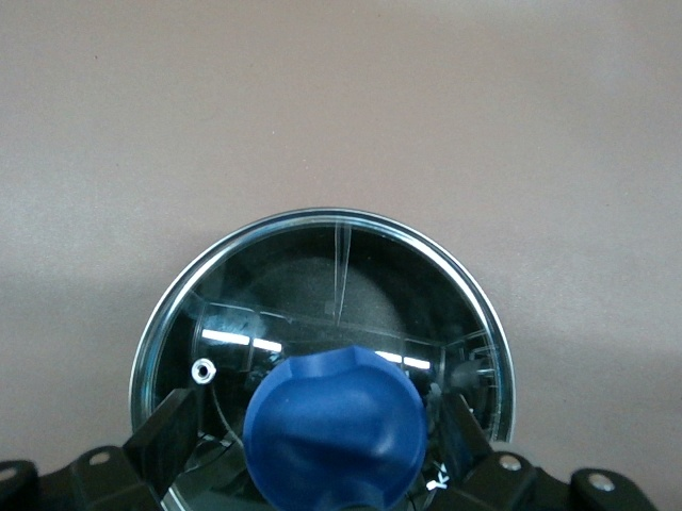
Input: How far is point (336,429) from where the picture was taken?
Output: Approximately 138mm.
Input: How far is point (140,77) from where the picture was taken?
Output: Approximately 277mm.
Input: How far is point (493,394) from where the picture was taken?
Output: Approximately 189mm.
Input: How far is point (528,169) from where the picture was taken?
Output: Approximately 288mm.
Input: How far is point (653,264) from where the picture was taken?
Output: Approximately 288mm.
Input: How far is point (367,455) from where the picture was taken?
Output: Approximately 137mm.
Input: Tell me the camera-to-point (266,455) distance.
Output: Approximately 135mm.
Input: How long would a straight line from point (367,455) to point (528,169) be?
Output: Approximately 233mm.
